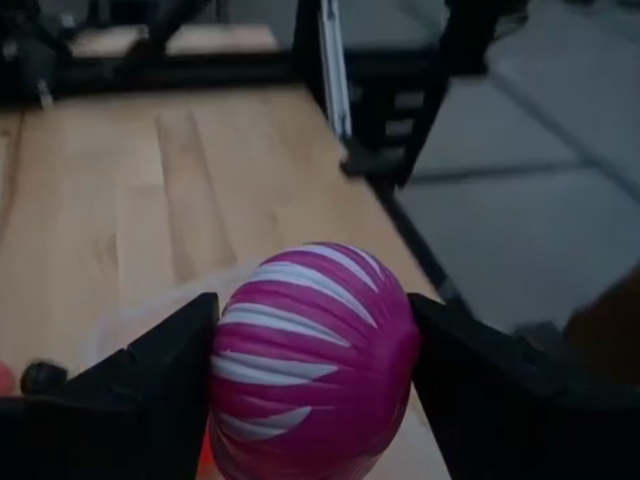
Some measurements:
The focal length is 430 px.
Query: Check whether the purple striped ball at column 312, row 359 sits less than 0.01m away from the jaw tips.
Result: no
